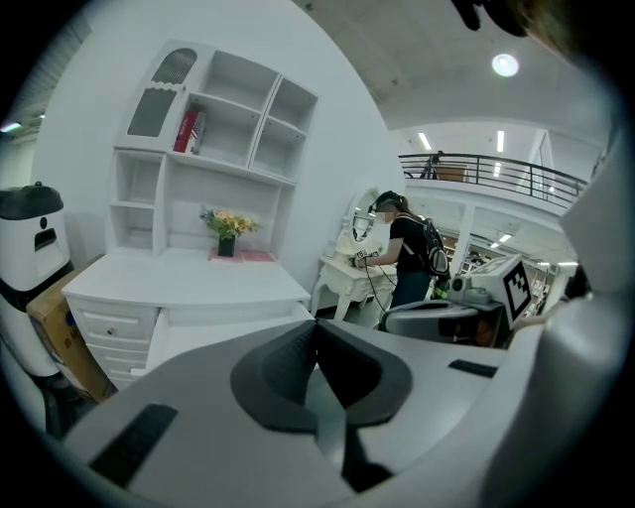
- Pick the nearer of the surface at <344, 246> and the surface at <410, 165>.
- The closer one is the surface at <344, 246>.
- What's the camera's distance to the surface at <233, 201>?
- I'd say 89 cm.
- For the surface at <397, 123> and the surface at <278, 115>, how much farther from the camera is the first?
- Estimated 271 cm.
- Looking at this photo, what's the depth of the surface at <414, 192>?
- I'd say 352 cm.
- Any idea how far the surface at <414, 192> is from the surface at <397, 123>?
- 243 cm or so.
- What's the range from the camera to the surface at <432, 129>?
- 311 cm or so.
